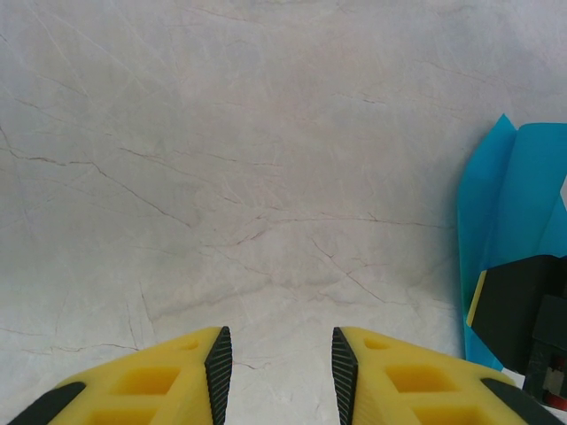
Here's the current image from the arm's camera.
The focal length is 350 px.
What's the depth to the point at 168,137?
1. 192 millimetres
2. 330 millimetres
1. 192 millimetres
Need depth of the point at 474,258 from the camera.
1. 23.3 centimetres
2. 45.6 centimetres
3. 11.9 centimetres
1. 23.3 centimetres
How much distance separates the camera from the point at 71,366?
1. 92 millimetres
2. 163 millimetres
2. 163 millimetres
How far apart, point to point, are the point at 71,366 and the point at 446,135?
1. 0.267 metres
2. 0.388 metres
1. 0.267 metres
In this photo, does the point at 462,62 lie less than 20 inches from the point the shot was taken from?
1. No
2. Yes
2. Yes
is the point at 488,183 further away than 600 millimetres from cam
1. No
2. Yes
1. No
